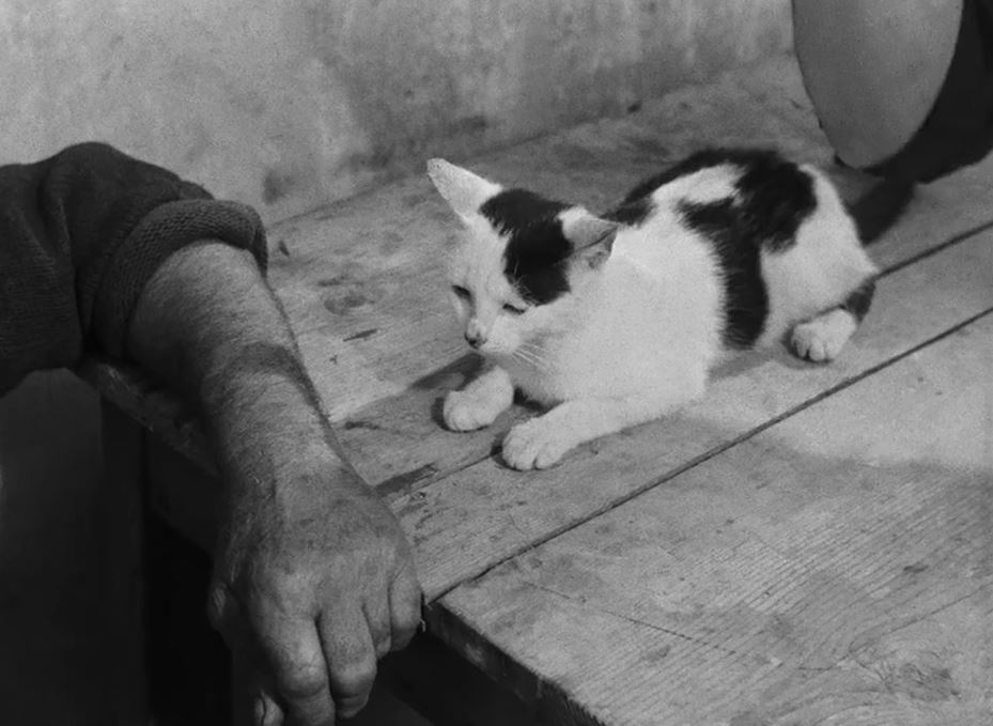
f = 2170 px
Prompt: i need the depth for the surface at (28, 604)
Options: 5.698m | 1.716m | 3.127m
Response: 1.716m

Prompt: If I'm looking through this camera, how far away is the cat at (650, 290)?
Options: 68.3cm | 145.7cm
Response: 145.7cm

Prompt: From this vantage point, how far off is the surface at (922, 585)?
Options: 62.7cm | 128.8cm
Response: 128.8cm

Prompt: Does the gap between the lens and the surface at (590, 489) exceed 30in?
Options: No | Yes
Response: Yes

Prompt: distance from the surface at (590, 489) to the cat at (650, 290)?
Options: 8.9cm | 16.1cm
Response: 16.1cm

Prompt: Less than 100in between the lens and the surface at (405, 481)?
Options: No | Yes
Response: Yes

